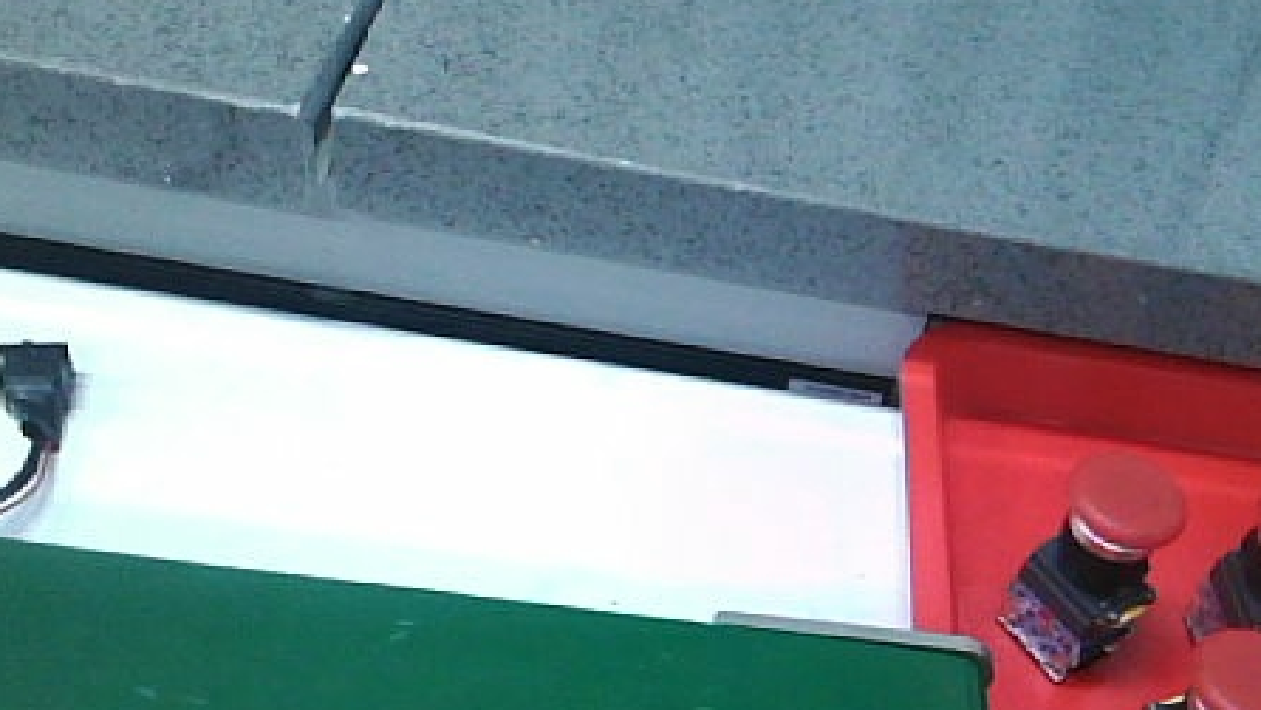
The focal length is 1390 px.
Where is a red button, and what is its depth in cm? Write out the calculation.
Position in the image: (1126, 507)
Endpoints: (1069, 490), (1181, 518)
Span in pixels = √((1181 - 1069)² + (518 - 490)²) = 115 px
Real span ≈ 3.5 cm
Depth = focal length · real span / span in pixels = 1390 · 3.5 / 115 = 42.3 cm
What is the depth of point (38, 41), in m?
0.454
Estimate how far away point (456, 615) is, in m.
0.364
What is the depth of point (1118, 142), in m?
0.541
